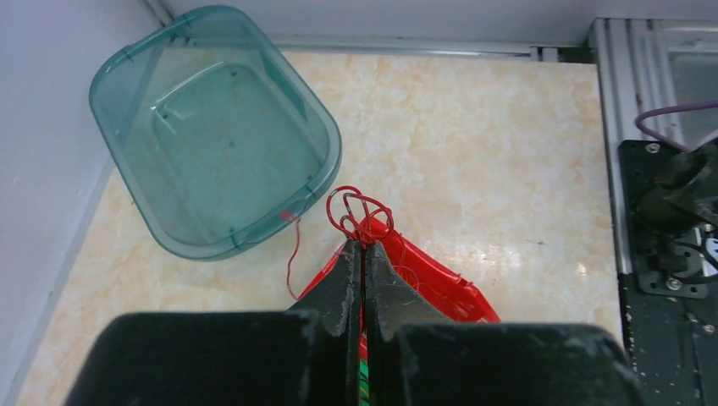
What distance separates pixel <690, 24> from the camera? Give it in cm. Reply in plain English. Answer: From the lens, pixel <690, 24> is about 53.1 cm away.
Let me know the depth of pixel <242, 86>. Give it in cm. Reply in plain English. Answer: Pixel <242, 86> appears at a camera distance of 58.1 cm.
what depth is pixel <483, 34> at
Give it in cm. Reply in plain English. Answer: Pixel <483, 34> has a depth from the camera of 59.9 cm.
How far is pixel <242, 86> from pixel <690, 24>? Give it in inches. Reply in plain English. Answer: Pixel <690, 24> lies at a distance from pixel <242, 86> of about 26.7 in.
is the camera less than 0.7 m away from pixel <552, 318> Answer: Yes
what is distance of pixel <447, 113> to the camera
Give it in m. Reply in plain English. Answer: The z-distance from the camera to pixel <447, 113> is 0.526 m.
